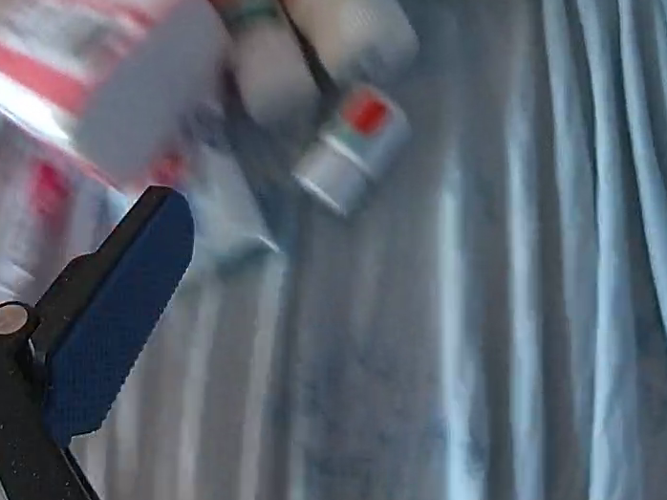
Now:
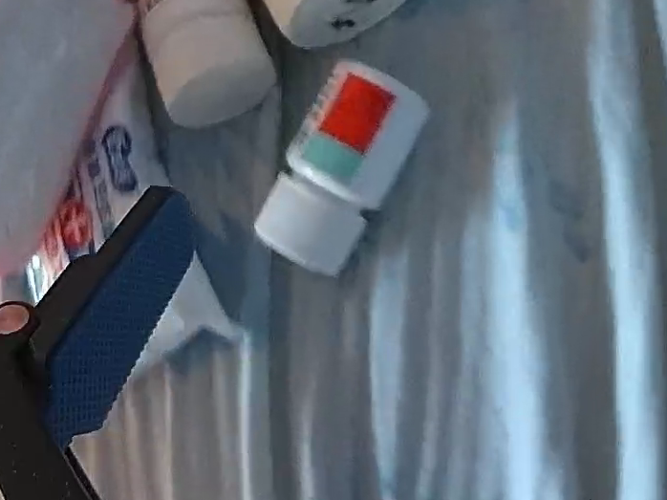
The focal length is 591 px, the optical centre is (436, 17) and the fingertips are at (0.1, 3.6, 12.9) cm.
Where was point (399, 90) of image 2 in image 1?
[394, 107]
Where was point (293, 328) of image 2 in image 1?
[310, 249]
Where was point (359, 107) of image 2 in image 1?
[371, 112]
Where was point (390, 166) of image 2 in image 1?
[384, 152]
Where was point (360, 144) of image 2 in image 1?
[369, 133]
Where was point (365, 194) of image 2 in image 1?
[369, 166]
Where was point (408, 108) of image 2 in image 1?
[398, 118]
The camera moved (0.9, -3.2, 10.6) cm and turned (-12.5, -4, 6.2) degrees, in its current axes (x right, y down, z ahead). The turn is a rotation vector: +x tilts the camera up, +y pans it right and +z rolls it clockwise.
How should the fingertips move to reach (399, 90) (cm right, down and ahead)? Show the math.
In image 1: (394, 107)
Lens distortion: small
With the camera's turn undone = (394, 107) rotated by (12.5, 4, -6.2) degrees = (439, -21)
Disparity in y = -21 - 90 = -111 px
Pixels from centre = -21 - 17 = -38 px
Depth = (focal length × move down - pixels from centre × move ahead) / disparity = (591 × (-3.2) - (-38) × 10.6) / (-111) = (-1891.2 - (-402.8)) / (-111) = -1488.4 / (-111) = 13.4 cm
Right of the camera = (x - centre x) × depth / focal length = (399 - 436) × 13.4 / 591 = -0.8 cm
Down from the camera = (y - centre y) × depth / focal length = (90 - 17) × 13.4 / 591 = 1.7 cm
From the fingertips = (right, down, depth) - fingertips = (-0.8, 1.7, 13.4) - (0.1, 3.6, 12.9) = (-0.9, -1.9, 0.5) cm
If I closed now, would that point be between the fingertips? maybe
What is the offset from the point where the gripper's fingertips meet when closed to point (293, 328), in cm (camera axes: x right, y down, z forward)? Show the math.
In image 1: (310, 249)
Lens distortion: significant, but it mostly cancels in the depth
With the camera's turn undone = (310, 249) rotated by (12.5, 4, -6.2) degrees = (376, 117)
Disparity in y = 117 - 328 = -211 px
Pixels from centre = 117 - 17 = 100 px
Depth = (focal length × move down - pixels from centre × move ahead) / disparity = (591 × (-3.2) - 100 × 10.6) / (-211) = (-1891.2 - 1060) / (-211) = -2951.2 / (-211) = 14.0 cm
Right of the camera ≈ -3.8 cm
Down from the camera ≈ 8.4 cm
From the fingertips = (right, down, depth) - fingertips = (-3.8, 8.4, 14.0) - (0.1, 3.6, 12.9) = (-3.9, 4.8, 1.1) cm
If I closed now, would that point be between the fingertips? no
